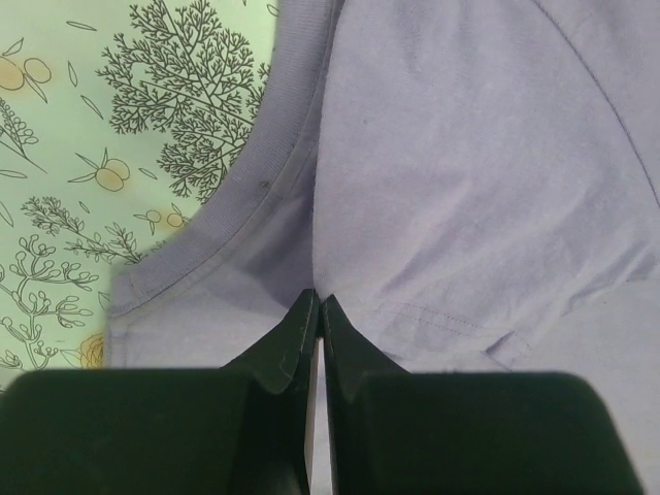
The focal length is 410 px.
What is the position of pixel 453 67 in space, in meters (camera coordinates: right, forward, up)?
(0.051, 0.155, 0.071)

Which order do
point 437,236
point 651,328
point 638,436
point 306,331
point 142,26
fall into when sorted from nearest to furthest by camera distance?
point 306,331, point 142,26, point 437,236, point 651,328, point 638,436

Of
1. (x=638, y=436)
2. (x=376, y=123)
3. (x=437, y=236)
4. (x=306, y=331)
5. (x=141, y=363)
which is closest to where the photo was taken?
(x=306, y=331)

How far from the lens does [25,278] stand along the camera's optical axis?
18.5cm

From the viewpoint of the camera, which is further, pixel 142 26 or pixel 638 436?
pixel 638 436

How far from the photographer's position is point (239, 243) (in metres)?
0.187

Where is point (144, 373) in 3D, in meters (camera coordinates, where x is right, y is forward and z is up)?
(-0.015, 0.034, -0.010)

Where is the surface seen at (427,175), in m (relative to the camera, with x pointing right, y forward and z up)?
(0.047, 0.178, 0.033)

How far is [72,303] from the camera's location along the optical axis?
195mm

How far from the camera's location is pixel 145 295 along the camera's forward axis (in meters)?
0.189

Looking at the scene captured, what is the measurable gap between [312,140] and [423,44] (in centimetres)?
5.4

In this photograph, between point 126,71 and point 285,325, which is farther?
point 126,71

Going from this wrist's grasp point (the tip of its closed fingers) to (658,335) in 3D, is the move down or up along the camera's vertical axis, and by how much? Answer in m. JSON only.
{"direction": "down", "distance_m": 0.036}

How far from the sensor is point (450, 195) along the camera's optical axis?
0.185 meters

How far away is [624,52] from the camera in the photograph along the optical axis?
15.8cm

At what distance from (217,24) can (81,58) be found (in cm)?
4.9

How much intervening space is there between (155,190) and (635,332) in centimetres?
29.2

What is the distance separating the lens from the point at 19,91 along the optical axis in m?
0.144

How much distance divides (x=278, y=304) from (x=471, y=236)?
102 millimetres

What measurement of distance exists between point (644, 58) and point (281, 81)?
0.474ft

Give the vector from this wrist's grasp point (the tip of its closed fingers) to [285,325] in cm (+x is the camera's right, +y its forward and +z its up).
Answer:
(-0.8, -4.4, -0.1)

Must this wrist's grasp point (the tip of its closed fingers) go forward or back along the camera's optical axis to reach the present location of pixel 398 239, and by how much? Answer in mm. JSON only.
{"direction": "forward", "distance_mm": 44}

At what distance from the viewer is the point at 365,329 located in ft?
0.729

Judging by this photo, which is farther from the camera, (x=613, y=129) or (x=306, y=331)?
(x=613, y=129)

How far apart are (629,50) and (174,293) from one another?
0.719ft

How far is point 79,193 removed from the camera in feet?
0.547

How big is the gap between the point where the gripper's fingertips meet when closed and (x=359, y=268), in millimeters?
52
